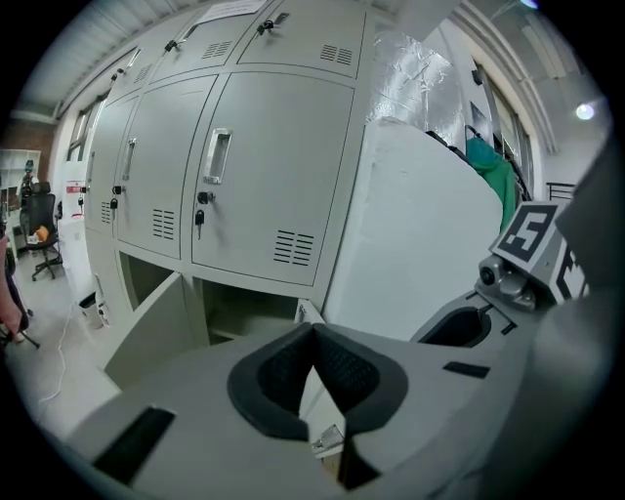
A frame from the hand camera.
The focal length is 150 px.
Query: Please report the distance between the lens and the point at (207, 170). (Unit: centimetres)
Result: 22.2 cm
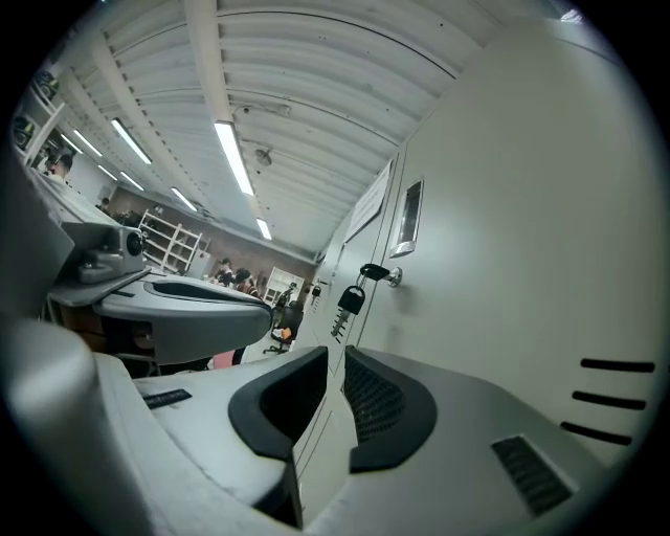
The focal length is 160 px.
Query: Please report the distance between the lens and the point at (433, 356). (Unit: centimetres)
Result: 7.7 cm
